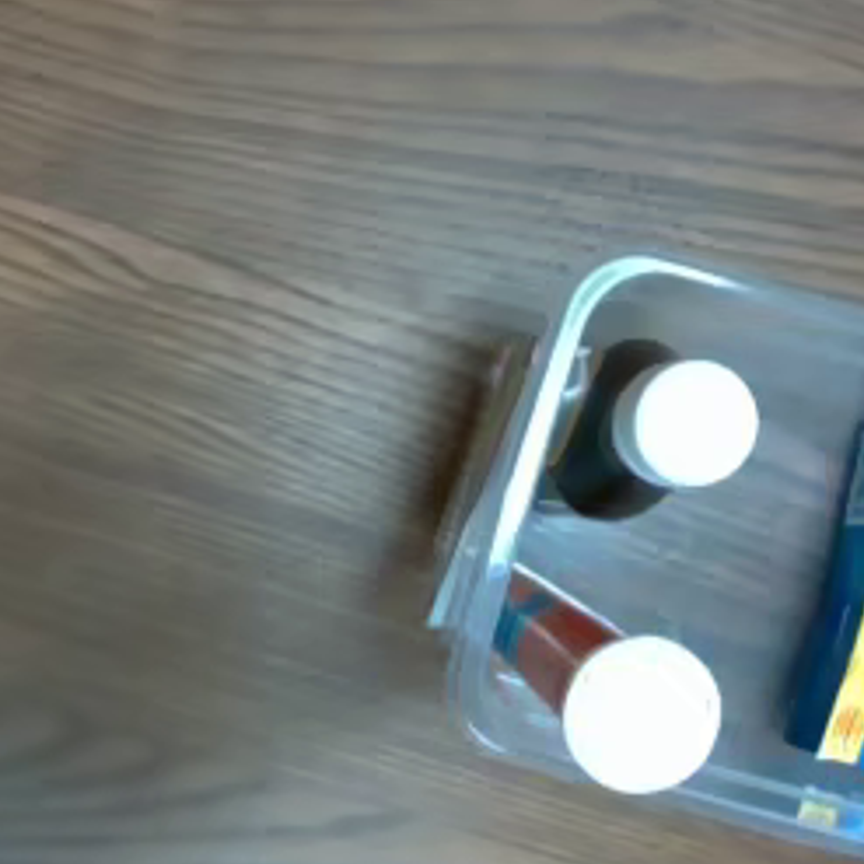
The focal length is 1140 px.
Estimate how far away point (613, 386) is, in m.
0.30
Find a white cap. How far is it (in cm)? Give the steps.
Position in the image: (641, 708)
Endpoints: (561, 715), (718, 715)
Size in the image = 718 − 561 = 157 px
True size ≈ 3.4 cm
Distance from the camera = focal length × true size / size in the image = 1140 × 3.4 / 157 = 24.7 cm
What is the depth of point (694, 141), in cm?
37.6
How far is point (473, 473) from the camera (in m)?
0.38
